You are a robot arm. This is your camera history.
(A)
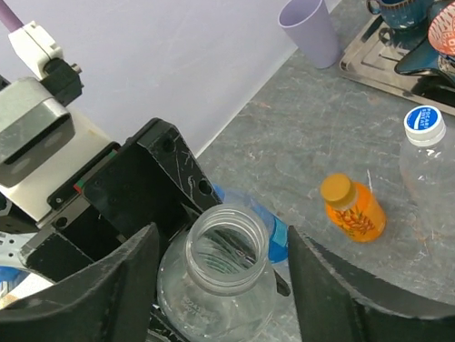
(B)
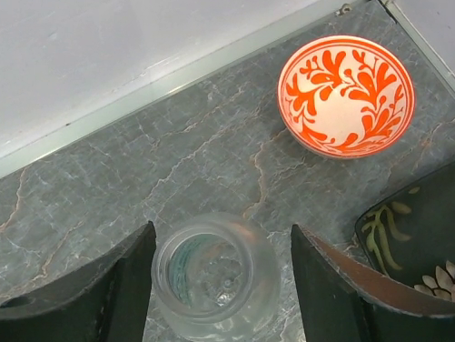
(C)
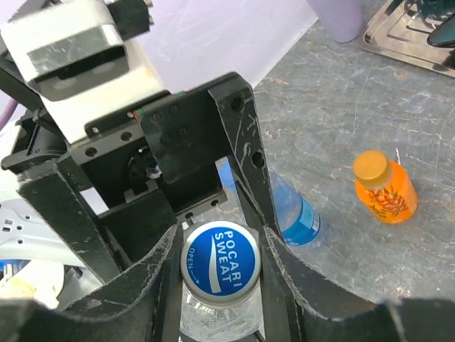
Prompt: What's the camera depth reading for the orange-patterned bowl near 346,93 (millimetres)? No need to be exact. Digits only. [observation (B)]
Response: 346

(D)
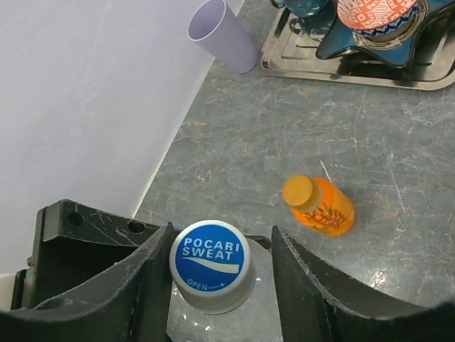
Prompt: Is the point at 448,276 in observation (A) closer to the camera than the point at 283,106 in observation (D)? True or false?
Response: True

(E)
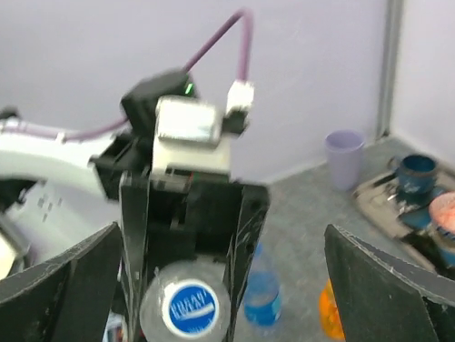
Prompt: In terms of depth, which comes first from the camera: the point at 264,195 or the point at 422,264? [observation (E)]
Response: point at 264,195

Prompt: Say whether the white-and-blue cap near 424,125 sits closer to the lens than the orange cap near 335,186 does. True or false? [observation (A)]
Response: True

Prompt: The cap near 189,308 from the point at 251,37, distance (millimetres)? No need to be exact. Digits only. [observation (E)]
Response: 702

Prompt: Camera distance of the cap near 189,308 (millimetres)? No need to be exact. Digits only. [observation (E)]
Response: 186

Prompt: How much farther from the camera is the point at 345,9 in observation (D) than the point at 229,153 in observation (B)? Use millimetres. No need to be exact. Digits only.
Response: 180

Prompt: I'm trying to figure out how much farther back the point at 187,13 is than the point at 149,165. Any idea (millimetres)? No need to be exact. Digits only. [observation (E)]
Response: 353

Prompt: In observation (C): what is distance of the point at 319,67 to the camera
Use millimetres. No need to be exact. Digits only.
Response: 690

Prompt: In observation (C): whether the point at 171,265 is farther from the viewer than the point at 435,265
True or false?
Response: False

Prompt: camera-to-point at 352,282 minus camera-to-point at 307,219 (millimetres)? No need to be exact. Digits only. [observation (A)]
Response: -484

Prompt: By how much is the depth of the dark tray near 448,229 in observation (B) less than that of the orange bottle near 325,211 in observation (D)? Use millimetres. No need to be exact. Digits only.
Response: 109

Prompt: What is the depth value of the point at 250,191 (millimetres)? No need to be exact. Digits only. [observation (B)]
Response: 341

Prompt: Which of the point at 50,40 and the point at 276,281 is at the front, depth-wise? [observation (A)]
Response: point at 50,40

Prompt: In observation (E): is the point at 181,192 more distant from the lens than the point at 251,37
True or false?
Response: False

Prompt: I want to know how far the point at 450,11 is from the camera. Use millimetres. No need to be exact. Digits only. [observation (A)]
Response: 530

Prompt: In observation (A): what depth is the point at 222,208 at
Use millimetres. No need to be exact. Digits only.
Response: 135

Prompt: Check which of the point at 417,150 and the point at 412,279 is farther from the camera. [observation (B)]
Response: point at 417,150

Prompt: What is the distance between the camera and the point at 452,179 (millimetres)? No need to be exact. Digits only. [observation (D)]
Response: 420

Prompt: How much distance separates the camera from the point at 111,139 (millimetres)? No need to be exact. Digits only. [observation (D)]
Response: 748

